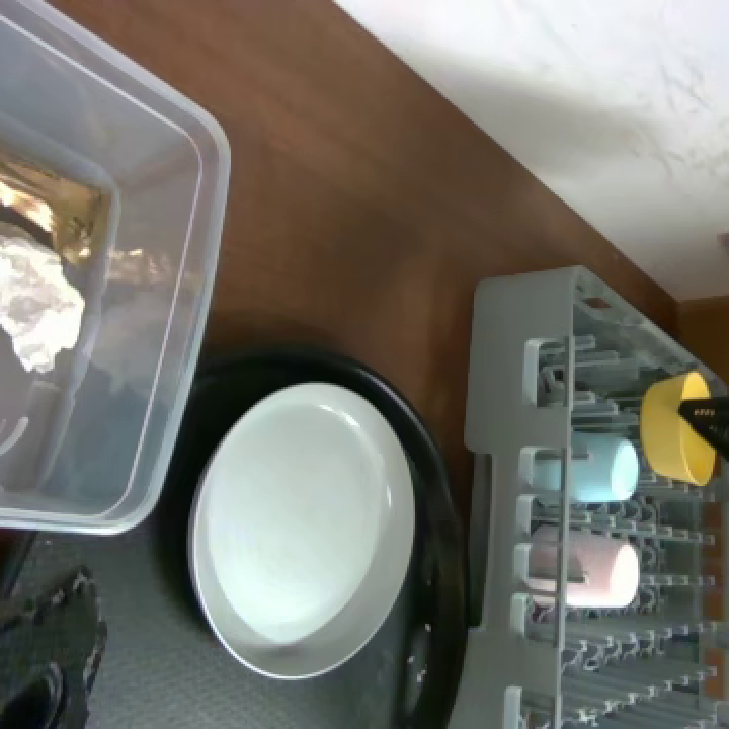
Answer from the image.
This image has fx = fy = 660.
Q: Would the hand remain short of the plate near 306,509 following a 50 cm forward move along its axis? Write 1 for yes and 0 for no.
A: 0
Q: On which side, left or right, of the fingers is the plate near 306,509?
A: Pretty sure it's left.
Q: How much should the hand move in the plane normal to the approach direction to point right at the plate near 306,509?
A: Move the gripper 8.2 cm to the left and 21.2 cm down.
